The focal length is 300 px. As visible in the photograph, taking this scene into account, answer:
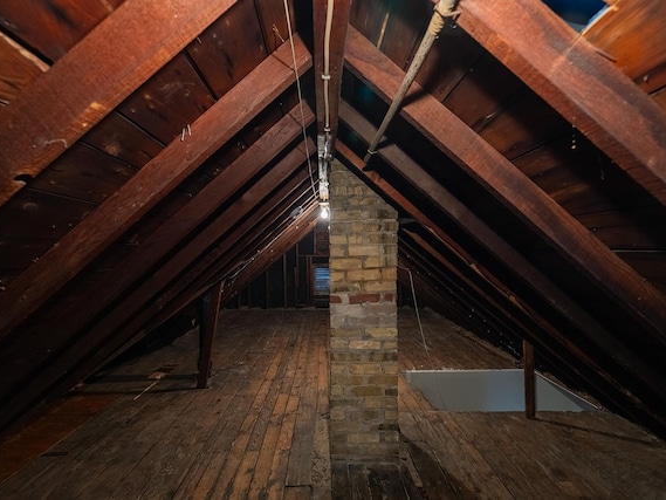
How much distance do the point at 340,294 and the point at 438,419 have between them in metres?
1.94

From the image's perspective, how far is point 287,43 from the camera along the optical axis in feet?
3.46

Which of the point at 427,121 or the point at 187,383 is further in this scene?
the point at 187,383

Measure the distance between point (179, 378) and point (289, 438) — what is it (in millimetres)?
2301

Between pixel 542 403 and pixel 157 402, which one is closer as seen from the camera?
pixel 157 402

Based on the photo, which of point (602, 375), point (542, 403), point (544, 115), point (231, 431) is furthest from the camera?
point (542, 403)

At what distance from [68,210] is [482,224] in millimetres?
1993

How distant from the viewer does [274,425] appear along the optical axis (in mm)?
3078

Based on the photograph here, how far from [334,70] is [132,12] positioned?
57cm

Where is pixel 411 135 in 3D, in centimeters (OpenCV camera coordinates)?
(41, -61, 160)

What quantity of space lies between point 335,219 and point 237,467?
2.20 m

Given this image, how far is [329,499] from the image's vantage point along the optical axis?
2145 millimetres

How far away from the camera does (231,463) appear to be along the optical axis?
255 centimetres

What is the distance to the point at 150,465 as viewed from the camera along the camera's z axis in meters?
2.52

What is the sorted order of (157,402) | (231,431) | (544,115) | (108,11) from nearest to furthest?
(108,11)
(544,115)
(231,431)
(157,402)

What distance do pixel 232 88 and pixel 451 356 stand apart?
17.0 ft

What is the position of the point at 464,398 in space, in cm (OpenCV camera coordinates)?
(210, 239, 488)

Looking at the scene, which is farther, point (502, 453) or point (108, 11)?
point (502, 453)

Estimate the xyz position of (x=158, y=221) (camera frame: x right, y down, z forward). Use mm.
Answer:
(-993, -160, 1704)

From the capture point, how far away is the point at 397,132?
5.41 ft

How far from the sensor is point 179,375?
14.5ft

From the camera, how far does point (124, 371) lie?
4506 millimetres

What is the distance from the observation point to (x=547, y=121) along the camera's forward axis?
1.00 metres
